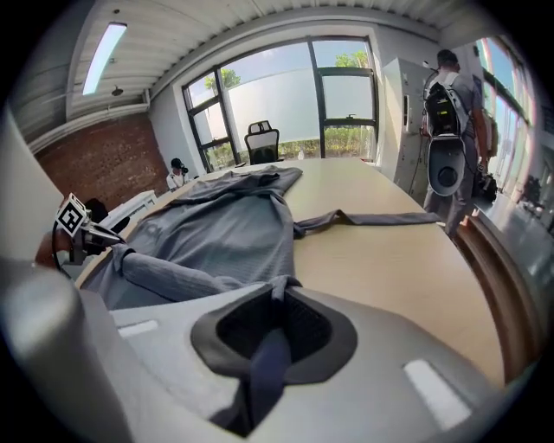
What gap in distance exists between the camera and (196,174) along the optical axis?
2.588 m

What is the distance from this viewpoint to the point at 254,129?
1622 mm

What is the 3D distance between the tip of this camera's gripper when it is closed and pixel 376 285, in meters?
0.116

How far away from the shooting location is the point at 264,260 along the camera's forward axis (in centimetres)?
15.2

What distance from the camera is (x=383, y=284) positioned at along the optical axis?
11.4 cm

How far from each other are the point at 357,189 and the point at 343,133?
2.203 meters

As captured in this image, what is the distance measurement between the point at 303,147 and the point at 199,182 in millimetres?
2105

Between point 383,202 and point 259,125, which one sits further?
point 259,125

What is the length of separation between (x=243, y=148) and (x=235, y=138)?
0.256 meters

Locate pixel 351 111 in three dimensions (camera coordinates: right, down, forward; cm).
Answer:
(113.6, -174.2, 151.7)

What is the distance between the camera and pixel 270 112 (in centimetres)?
184.7

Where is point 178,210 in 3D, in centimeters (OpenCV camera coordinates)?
(-30.7, -3.5, 34.3)

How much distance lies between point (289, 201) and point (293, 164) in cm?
36.1

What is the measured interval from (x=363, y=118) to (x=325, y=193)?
2.346 m

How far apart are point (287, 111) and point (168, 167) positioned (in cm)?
314.4

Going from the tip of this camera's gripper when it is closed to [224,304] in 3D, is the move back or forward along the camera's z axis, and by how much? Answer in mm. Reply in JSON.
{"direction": "back", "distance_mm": 34}

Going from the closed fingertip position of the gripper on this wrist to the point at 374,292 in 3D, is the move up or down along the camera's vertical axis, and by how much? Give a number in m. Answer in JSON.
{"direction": "down", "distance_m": 0.022}

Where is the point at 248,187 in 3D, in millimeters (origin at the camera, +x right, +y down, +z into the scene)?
(-78, -92, 333)

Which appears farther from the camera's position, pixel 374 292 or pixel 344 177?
pixel 344 177

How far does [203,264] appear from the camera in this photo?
16.7 cm

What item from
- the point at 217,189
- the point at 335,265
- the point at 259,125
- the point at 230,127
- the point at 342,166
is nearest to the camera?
the point at 335,265

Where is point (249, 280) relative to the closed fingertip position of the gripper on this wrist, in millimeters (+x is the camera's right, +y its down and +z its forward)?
(-25, 13, 30)

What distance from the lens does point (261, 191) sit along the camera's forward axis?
31.0 centimetres

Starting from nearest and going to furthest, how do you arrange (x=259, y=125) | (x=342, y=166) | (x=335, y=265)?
1. (x=335, y=265)
2. (x=342, y=166)
3. (x=259, y=125)

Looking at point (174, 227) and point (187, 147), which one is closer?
point (174, 227)

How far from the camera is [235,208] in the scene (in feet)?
0.900

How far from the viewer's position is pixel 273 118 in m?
1.904
